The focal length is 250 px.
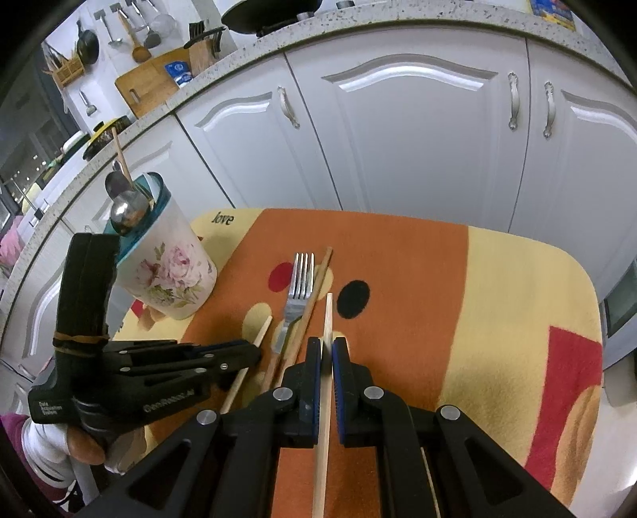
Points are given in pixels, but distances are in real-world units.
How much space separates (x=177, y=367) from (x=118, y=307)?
660 mm

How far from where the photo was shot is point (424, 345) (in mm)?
163

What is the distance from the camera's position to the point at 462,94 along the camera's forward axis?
10.53 inches

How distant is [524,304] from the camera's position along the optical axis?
0.487 feet

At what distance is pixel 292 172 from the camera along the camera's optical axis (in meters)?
0.613

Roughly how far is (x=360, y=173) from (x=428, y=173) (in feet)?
0.521

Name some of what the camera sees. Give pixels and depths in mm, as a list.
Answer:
- floral utensil cup (167, 271): 206 mm
- fork (299, 287): 224 mm

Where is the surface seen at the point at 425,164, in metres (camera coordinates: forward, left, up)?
(0.427, -0.214, 0.243)

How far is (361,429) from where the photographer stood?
68 mm

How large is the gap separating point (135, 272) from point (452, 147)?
1.711 ft

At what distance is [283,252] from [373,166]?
35.8 centimetres

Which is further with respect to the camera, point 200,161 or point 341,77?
point 200,161

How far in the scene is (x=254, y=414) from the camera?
0.070 meters

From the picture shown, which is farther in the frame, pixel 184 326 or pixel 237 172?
pixel 237 172

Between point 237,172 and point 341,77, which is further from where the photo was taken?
point 237,172

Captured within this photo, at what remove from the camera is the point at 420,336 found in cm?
16.9

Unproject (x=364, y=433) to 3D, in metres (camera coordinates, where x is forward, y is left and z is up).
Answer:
(0.066, -0.014, -0.047)

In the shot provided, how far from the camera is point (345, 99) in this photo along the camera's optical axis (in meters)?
0.378
